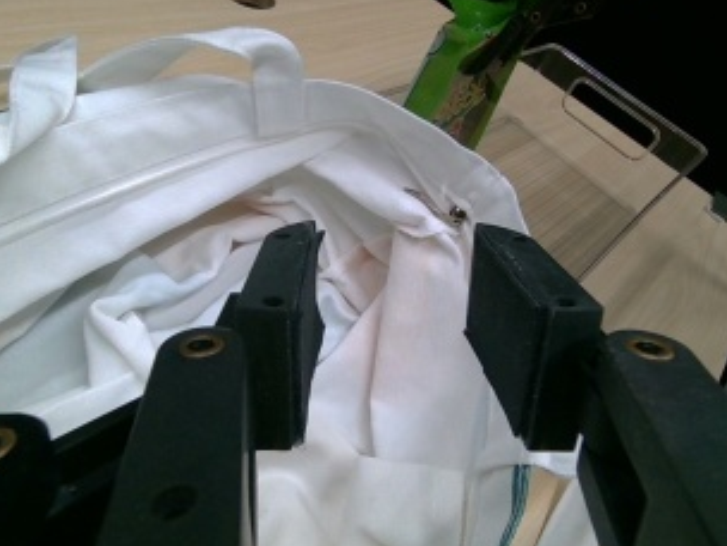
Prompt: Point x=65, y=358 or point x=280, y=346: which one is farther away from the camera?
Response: point x=65, y=358

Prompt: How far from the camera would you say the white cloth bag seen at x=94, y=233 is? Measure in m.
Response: 0.217 m

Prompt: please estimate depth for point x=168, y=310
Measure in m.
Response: 0.242 m

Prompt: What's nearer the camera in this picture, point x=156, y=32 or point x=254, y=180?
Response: point x=254, y=180

